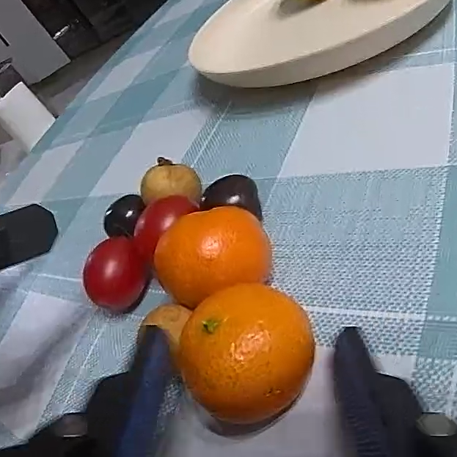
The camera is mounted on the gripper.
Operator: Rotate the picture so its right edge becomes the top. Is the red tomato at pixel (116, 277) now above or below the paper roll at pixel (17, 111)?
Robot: Above.
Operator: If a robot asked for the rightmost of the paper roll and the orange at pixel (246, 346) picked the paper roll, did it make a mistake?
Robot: Yes.
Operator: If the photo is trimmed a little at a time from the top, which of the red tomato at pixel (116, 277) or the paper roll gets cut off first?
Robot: The paper roll.
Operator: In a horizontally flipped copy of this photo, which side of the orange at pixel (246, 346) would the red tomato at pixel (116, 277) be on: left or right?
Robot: Right.
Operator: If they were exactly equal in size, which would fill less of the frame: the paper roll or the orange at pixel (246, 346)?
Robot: The paper roll.
